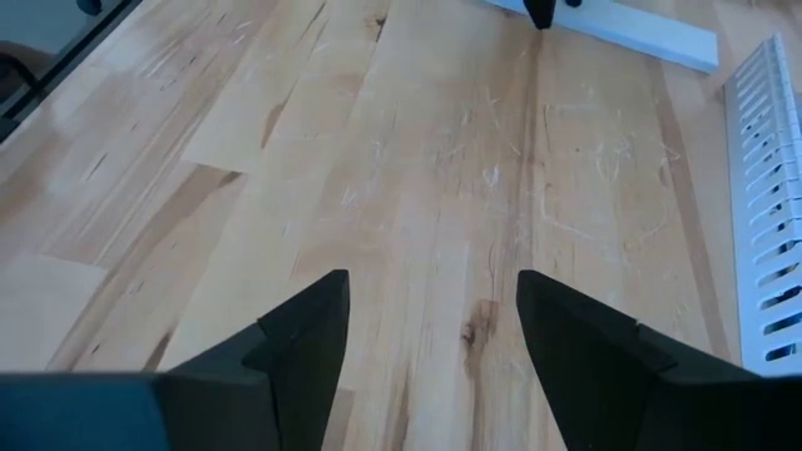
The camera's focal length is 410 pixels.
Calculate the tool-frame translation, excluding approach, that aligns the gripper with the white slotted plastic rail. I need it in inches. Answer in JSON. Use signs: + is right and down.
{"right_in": 9.0, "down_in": -0.6}
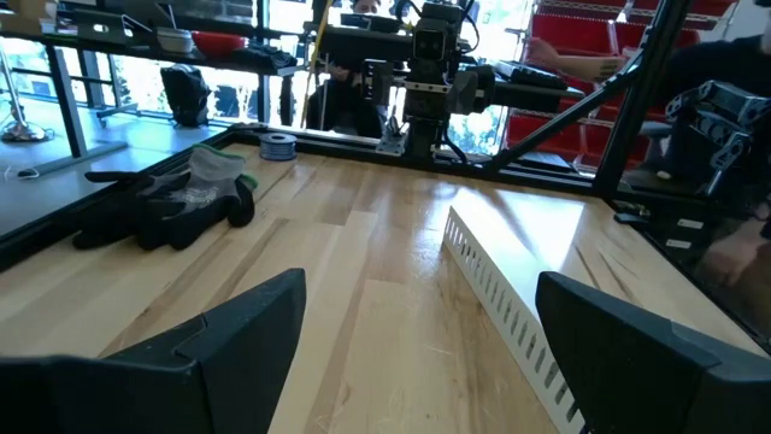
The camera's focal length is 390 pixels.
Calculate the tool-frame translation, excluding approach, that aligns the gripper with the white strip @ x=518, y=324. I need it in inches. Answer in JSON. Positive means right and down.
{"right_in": 3.9, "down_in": 5.5}
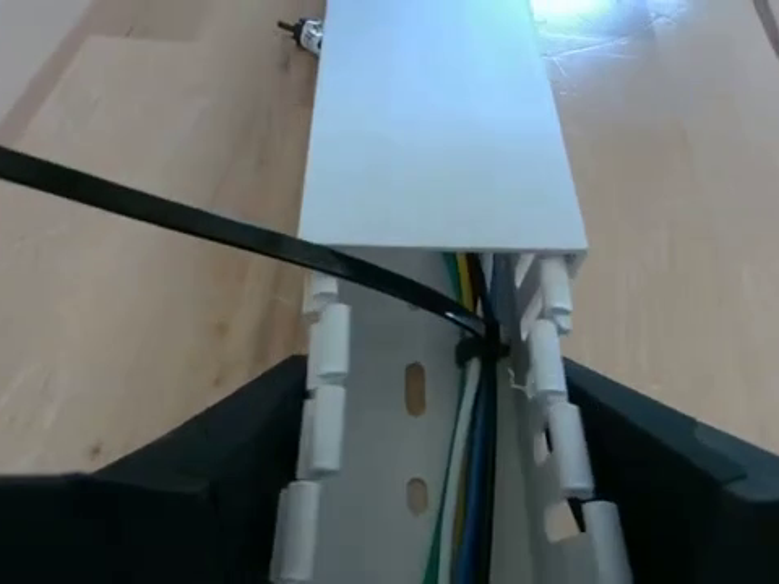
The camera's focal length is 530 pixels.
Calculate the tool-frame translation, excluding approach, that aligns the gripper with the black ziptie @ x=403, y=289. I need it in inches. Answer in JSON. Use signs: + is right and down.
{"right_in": -0.1, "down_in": -0.9}
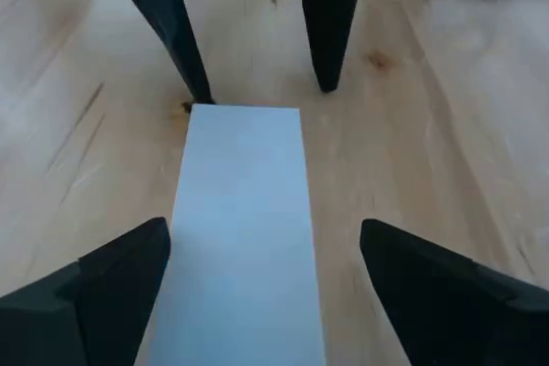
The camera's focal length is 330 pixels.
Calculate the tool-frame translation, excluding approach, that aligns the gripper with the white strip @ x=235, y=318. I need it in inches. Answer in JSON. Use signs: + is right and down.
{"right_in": -0.4, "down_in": 0.8}
